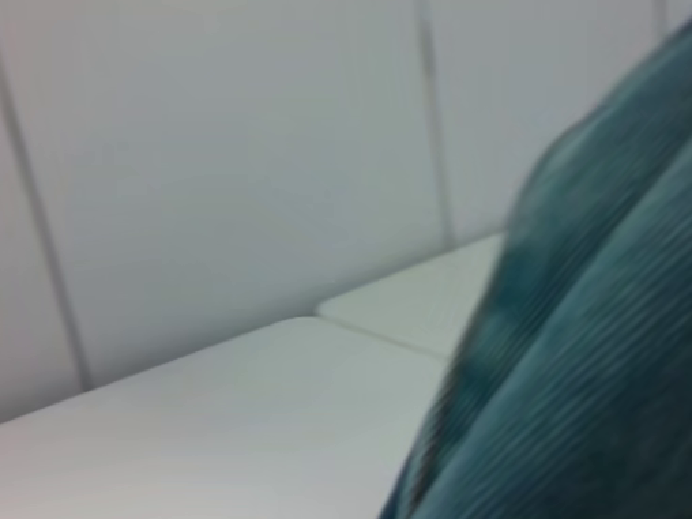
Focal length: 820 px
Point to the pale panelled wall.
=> (214,139)
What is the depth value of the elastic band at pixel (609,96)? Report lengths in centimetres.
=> I don't see an elastic band.
